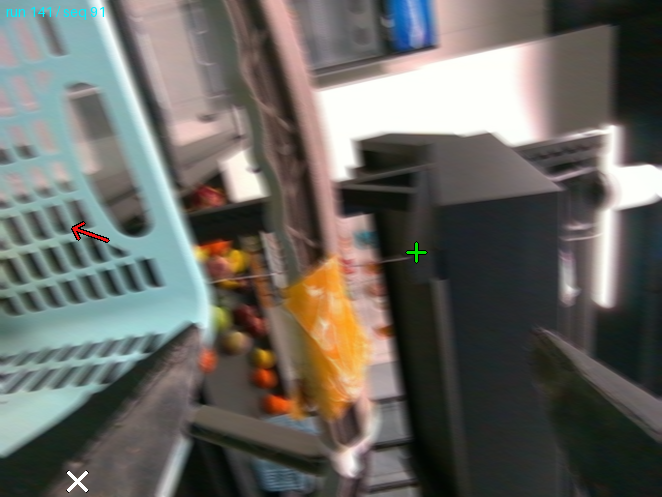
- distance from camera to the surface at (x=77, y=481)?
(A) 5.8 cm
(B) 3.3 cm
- (A)
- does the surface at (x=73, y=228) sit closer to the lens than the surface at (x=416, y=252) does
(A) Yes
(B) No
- (A)
